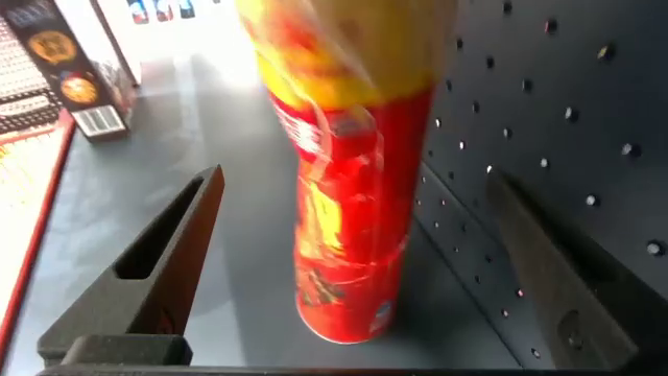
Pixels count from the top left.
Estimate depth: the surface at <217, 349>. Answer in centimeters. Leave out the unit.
21.7
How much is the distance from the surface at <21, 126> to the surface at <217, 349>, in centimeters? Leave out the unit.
62.1
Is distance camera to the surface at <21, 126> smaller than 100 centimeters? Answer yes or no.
yes
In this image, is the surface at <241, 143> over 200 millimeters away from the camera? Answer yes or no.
yes
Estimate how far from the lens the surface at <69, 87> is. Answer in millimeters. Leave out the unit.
313
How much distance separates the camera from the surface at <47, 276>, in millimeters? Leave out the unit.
249
